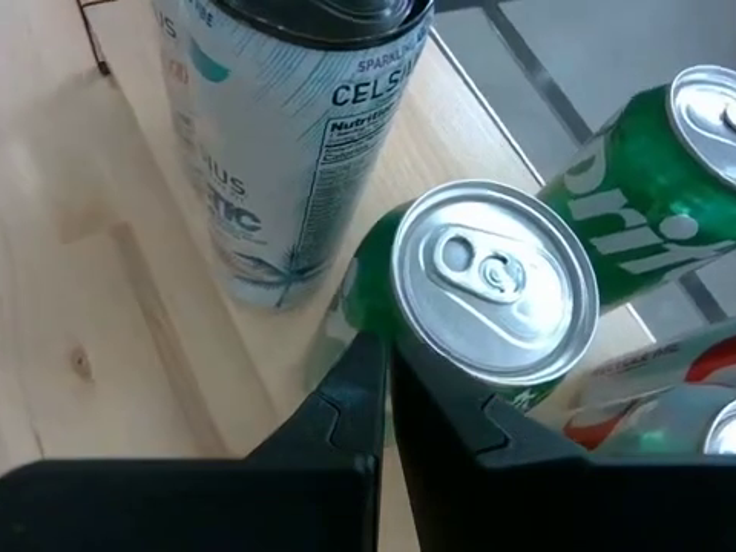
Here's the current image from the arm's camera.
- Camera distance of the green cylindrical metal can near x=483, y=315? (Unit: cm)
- About 12cm
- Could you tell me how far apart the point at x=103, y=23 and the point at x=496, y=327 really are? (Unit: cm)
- About 29cm
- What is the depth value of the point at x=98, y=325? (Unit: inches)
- About 10in
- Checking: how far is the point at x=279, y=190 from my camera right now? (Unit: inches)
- About 5in
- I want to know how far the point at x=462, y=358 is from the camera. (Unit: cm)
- About 11cm
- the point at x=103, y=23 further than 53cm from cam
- No
